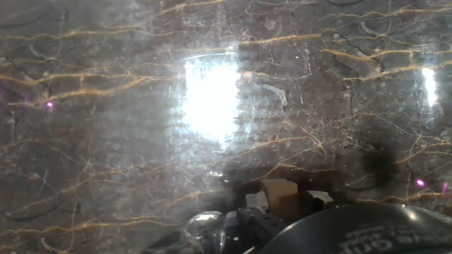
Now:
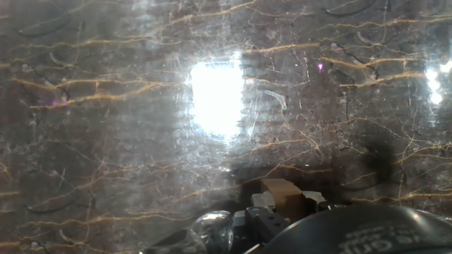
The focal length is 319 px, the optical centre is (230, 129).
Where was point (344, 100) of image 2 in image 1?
[348, 94]
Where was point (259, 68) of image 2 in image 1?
[257, 60]
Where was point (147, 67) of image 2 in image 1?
[137, 60]
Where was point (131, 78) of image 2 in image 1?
[119, 72]
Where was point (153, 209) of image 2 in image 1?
[144, 214]
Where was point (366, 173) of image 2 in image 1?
[372, 172]
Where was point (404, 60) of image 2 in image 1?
[410, 52]
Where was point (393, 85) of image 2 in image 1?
[399, 78]
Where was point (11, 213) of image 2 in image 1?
out of view
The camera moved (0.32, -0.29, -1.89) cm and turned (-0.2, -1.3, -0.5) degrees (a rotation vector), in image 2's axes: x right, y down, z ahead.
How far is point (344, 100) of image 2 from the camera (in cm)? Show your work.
In image 1: (348, 94)
Lens distortion: small
Corrected for the turn = (348, 94) rotated by (0.2, 1.3, 0.5) degrees = (357, 94)
Parallax in x = 357 − 344 = 13 px
Pixels from centre = 357 − 230 = 127 px
Depth = (focal length × move right − pixels from centre × move ahead) / parallax = (319 × 0.32 − 127 × (-1.89)) / 13 = (102.08 − (-240.03)) / 13 = 342.11 / 13 = 26.3 cm
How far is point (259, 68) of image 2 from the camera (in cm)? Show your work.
In image 1: (257, 60)
Lens distortion: small
Corrected for the turn = (257, 60) rotated by (0.2, 1.3, 0.5) degrees = (265, 59)
Parallax in y = 59 − 68 = -9 px, too small to triangulate
Depth by eye ≈ 26.9 cm
